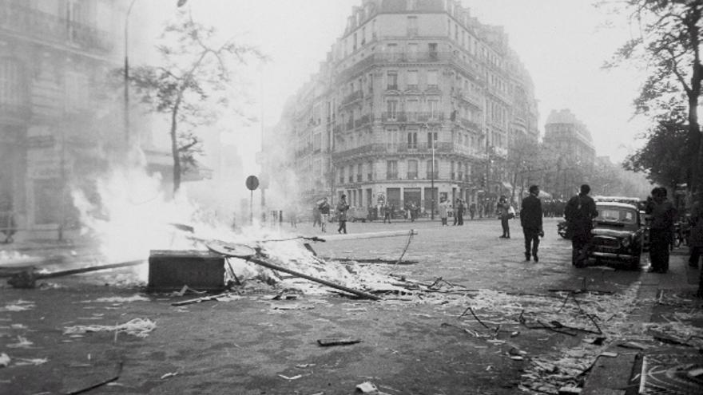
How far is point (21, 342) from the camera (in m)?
4.86
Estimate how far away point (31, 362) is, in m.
4.29
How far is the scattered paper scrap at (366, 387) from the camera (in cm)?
366.6
